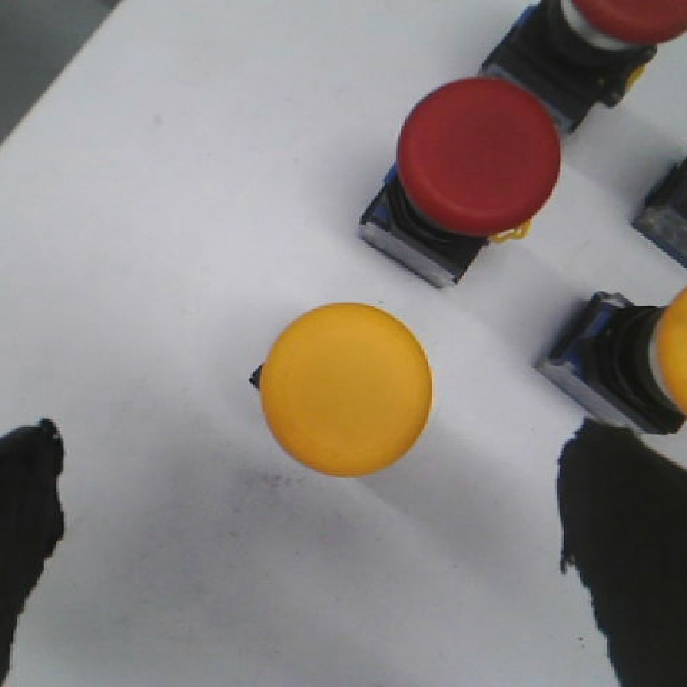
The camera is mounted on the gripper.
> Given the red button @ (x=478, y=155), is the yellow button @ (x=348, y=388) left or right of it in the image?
left
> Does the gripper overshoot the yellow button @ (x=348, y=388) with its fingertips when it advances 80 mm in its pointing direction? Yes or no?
yes
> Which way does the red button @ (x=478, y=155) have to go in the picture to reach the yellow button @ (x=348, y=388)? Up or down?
down
